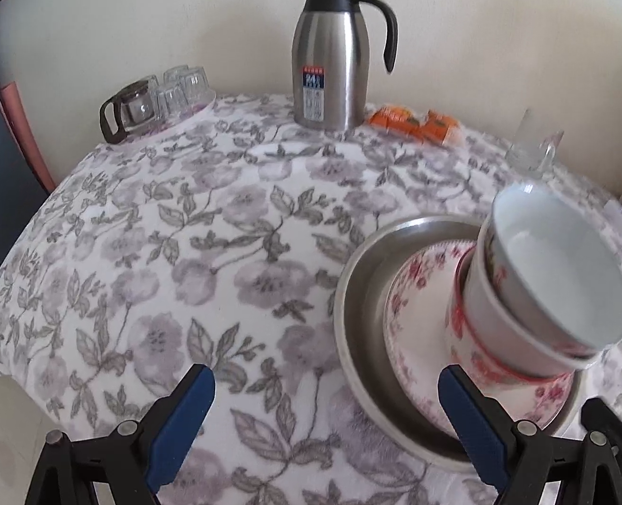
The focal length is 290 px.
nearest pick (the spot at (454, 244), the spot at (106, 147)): The spot at (454, 244)
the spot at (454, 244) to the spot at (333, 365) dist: 6.0 inches
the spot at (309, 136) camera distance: 17.8 inches
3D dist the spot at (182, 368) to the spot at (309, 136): 15.2 inches
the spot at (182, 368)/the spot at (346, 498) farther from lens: The spot at (182, 368)
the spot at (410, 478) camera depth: 6.4 inches
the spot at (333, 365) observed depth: 9.0 inches
